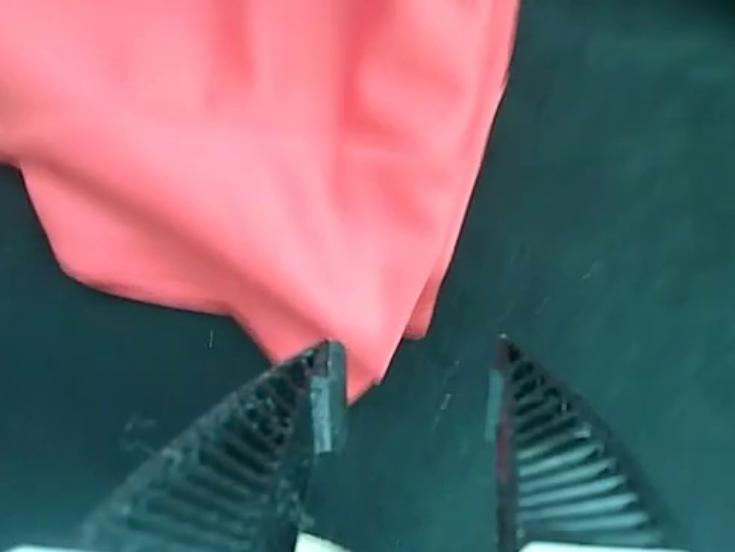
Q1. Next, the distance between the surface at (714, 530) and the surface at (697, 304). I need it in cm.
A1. ~9.0 centimetres.

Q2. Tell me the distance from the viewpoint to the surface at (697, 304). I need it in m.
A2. ~0.236 metres.

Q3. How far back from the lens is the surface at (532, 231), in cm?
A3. ~22.8 centimetres.

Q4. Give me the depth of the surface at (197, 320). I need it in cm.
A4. ~23.5 centimetres.

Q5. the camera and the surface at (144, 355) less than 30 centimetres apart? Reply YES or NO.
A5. YES.

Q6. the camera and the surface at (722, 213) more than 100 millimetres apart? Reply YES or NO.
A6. YES.

